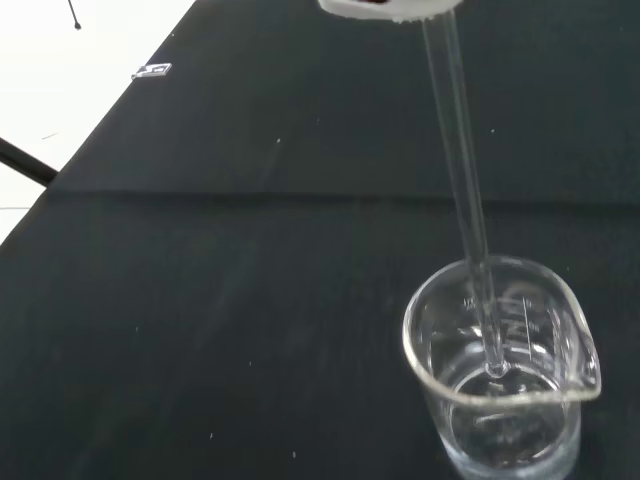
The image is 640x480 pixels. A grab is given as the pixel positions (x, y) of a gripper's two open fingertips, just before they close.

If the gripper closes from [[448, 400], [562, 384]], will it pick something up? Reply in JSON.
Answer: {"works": false, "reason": "too_narrow"}

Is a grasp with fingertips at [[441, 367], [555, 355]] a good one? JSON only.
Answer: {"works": false, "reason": "too_narrow"}

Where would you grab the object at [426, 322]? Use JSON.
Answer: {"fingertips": [[390, 371], [614, 350]]}

